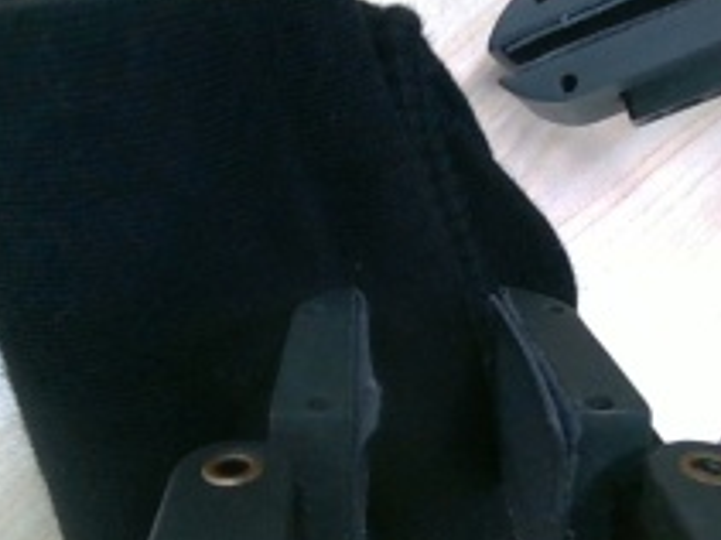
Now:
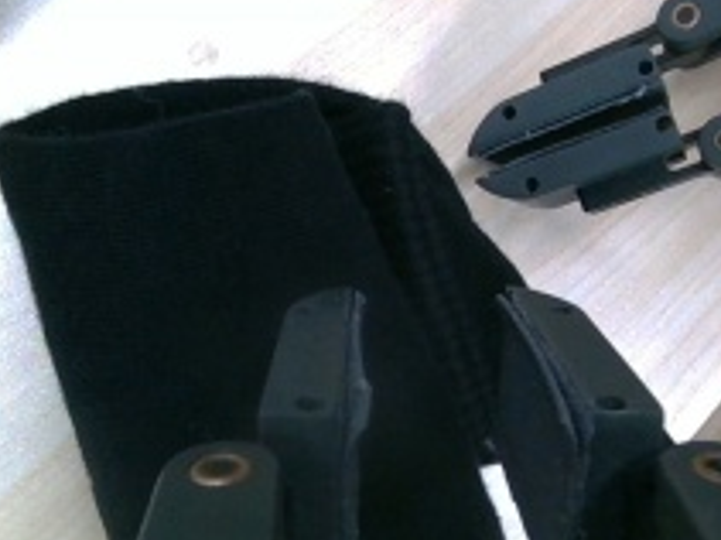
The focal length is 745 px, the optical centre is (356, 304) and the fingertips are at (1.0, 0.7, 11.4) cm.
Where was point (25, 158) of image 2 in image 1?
out of view
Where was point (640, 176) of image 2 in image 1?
[705, 71]
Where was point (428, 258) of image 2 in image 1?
[443, 206]
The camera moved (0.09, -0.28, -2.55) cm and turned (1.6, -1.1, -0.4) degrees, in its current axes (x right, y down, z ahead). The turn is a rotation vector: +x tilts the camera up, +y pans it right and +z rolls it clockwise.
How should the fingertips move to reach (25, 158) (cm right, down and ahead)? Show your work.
Same point in image 1: out of view, so can't triangulate
Depth by eye ≈ 11.8 cm
Right of the camera = (x - centre x) · depth / focal length = (25 - 356) · 11.8 / 745 = -5.2 cm
Down from the camera = (y - centre y) · depth / focal length = (158 - 304) · 11.8 / 745 = -2.3 cm
Offset = (right, down, depth) - fingertips = (-5.2, -2.3, 11.8) - (1.0, 0.7, 11.4) = (-6.2, -3.0, 0.4) cm
If I closed now, would that point be between the fingertips? no
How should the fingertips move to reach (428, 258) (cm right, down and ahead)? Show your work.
Same point in image 1: (443, 206)
Lens distortion: small
Corrected for the turn = (443, 206) rotated by (-1.6, 1.1, 0.4) degrees = (458, 228)
Parallax in x = 458 - 428 = 30 px
Pixels from centre = 458 - 356 = 102 px
Depth = (focal length · move right - pixels from centre · move ahead) / parallax = (745 · 0.09 - 102 · (-2.55)) / 30 = (67.05 - (-260.1)) / 30 = 327.15 / 30 = 10.9 cm
Right of the camera = (x - centre x) · depth / focal length = (428 - 356) · 10.9 / 745 = 1.1 cm
Down from the camera = (y - centre y) · depth / focal length = (258 - 304) · 10.9 / 745 = -0.7 cm
Offset = (right, down, depth) - fingertips = (1.1, -0.7, 10.9) - (1.0, 0.7, 11.4) = (0.1, -1.4, -0.5) cm
If I closed now, would that point be between the fingertips? maybe
